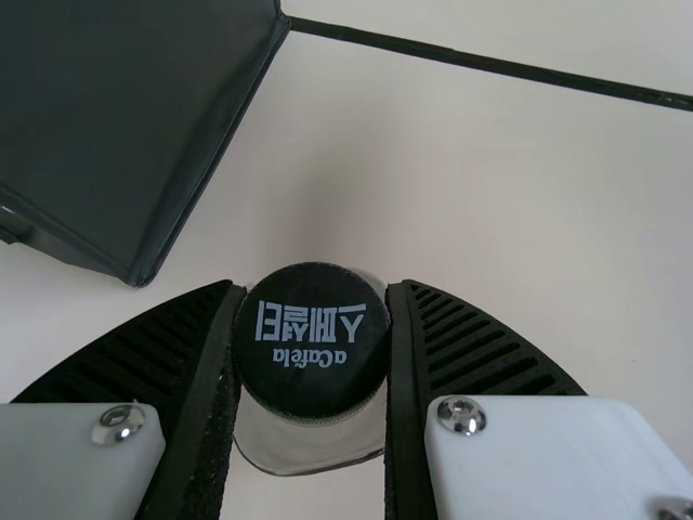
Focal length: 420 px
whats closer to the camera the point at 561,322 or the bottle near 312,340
The bottle near 312,340.

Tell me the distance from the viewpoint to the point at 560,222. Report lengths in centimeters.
31.5 cm.

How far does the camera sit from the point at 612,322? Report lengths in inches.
11.2 in.

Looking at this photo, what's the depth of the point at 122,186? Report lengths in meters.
0.272 m.

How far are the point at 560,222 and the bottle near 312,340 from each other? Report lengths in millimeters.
275 mm.

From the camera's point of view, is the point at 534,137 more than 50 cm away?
No.

